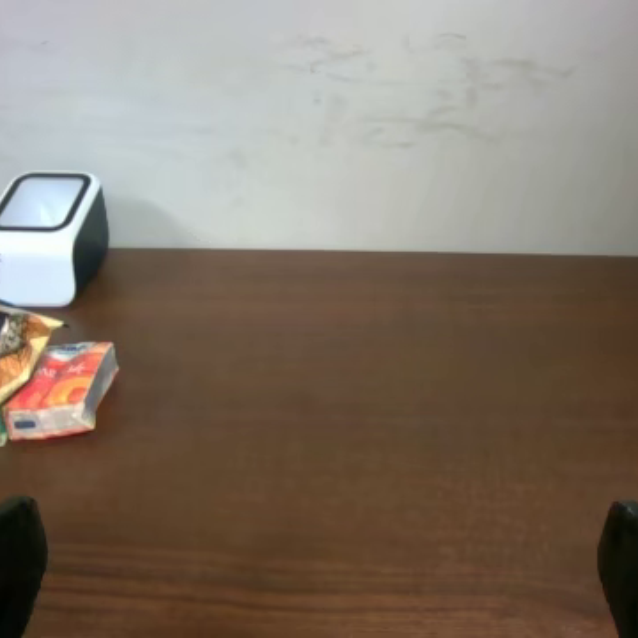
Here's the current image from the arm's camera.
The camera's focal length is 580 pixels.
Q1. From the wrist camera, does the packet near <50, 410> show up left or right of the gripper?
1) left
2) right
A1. 1

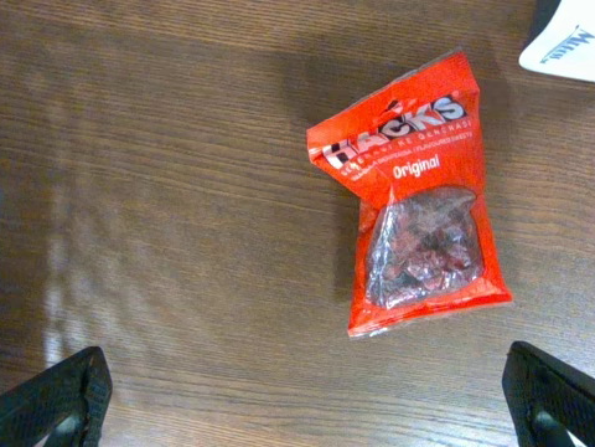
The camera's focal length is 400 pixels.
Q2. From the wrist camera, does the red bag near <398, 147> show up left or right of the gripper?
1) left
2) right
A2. 2

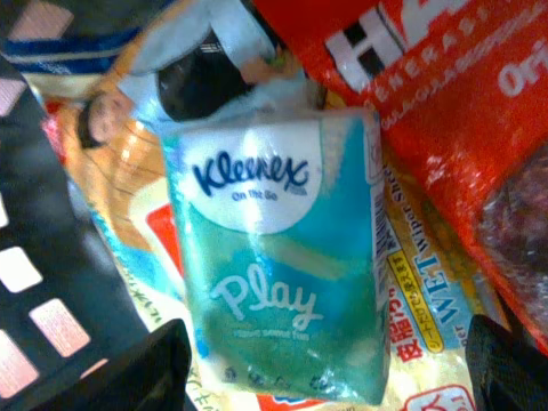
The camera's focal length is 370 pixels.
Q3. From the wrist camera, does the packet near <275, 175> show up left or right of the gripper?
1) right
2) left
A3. 2

